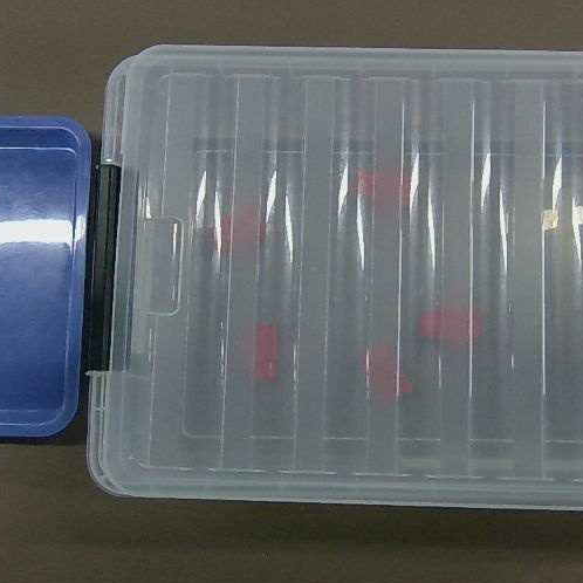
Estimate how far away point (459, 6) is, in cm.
89.0
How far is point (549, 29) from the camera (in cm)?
88.7
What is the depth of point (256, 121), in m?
0.702
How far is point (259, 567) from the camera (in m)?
0.824
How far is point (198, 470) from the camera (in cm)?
67.2
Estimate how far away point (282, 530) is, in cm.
83.2
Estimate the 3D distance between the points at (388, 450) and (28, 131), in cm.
51.1
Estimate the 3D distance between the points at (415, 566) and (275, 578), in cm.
14.3
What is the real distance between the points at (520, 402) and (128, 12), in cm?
60.0
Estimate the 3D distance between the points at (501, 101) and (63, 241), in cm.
47.1
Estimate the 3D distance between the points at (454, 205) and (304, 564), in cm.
40.5
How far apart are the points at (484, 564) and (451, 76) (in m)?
0.487
